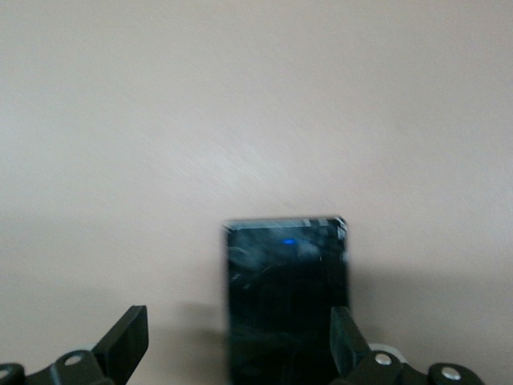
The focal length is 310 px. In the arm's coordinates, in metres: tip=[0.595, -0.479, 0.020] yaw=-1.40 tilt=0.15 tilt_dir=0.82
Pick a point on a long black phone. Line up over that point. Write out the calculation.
Long black phone: at (284, 297)
Spot straight below the gripper: (245, 299)
Gap right in the image ≈ 0.024 m
Gap up in the image ≈ 0.002 m
Image right, in the arm's axes = (cos(yaw), sin(yaw)) = (cos(-1.40), sin(-1.40)) = (0.170, -0.985)
Image up, in the arm's axes = (-sin(yaw), cos(yaw)) = (0.985, 0.170)
Move = gap right · image right + gap up · image up = 0.024 · (0.170, -0.985) + 0.002 · (0.985, 0.170) = (0.006, -0.023) m
Target = tip + move = (0.595, -0.479) + (0.006, -0.023) = (0.601, -0.502) m
Distance to move = √(0.006² + (-0.023)²) = 0.024 m
Already lined up (within 0.02 m)? 0.024 ≥ 0.02, so no
